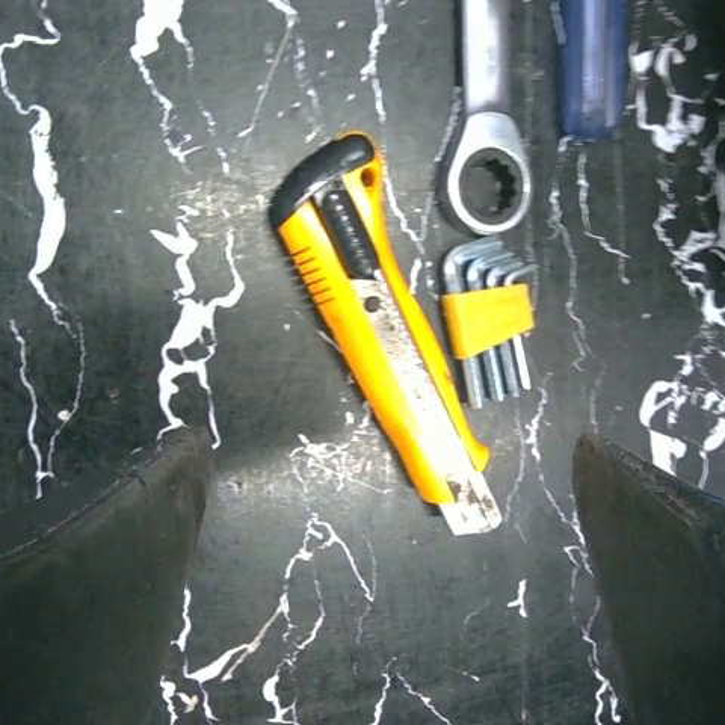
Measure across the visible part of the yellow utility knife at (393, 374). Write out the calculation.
Physical size ≈ 13.5 cm
Edge pixels: (313, 155), (450, 529)
Apparent size = sqrt((450 - 313)^2 + (529 - 155)^2) = 398 px
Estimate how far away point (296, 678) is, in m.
0.24
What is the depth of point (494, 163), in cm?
22.9
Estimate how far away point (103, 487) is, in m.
0.10
